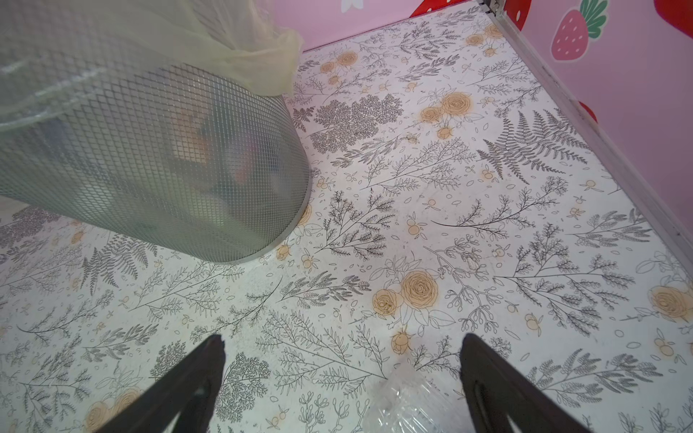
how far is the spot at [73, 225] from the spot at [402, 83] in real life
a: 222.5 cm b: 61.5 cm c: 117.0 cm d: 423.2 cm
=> b
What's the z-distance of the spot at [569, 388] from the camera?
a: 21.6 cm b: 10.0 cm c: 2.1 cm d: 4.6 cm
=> a
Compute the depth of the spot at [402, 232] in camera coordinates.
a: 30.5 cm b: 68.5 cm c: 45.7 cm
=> a
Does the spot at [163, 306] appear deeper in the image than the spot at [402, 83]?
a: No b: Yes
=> a
